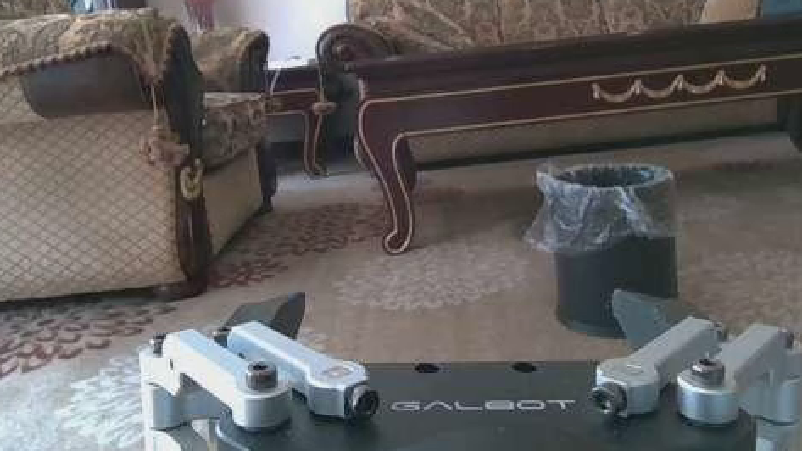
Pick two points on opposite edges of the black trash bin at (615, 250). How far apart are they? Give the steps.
Actual size ≈ 20.8 cm
Edges: (551, 250), (675, 250)
Size in pixels = 675 − 551 = 124 px
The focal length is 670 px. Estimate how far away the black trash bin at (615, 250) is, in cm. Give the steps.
Depth = focal length × actual size ÷ size in pixels = 670 × 20.8 ÷ 124 = 112.4 cm
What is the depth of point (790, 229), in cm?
159.1
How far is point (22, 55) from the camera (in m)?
1.31
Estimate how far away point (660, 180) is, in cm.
112.7
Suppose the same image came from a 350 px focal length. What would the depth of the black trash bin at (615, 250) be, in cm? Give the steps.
Depth = focal length × actual size ÷ size in pixels = 350 × 20.8 ÷ 124 = 58.7 cm
